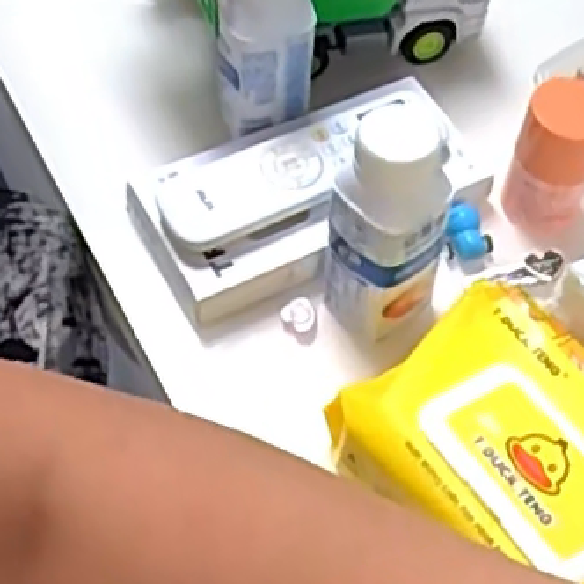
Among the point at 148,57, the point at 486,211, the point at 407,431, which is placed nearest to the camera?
the point at 407,431

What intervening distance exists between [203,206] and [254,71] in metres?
0.084

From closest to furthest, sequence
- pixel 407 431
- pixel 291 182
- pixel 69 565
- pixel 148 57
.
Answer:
pixel 69 565 → pixel 407 431 → pixel 291 182 → pixel 148 57

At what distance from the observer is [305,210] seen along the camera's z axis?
54.4 cm

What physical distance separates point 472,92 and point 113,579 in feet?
1.560

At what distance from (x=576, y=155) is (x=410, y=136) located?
16.2cm

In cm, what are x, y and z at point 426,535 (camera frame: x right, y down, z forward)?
(4.4, 7.9, 32.7)

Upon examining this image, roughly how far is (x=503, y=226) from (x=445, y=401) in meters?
0.189

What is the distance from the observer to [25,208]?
0.574m

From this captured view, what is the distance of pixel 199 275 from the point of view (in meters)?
0.530

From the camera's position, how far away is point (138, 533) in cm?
29.3

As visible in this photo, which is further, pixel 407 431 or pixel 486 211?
pixel 486 211

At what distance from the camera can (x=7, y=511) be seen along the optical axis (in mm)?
278

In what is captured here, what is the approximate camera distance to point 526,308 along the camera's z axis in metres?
0.471

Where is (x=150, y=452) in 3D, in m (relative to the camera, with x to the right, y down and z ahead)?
(-0.041, 0.046, 0.299)

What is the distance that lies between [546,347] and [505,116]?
10.86 inches

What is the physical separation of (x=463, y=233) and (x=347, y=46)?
0.155 meters

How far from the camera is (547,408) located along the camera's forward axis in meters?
0.443

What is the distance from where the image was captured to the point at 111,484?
0.950ft

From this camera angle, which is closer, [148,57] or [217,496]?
[217,496]

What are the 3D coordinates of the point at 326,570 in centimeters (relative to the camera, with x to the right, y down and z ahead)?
(1.1, 8.3, 30.5)

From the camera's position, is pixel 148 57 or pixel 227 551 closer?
pixel 227 551

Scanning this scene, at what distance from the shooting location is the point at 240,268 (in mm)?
536
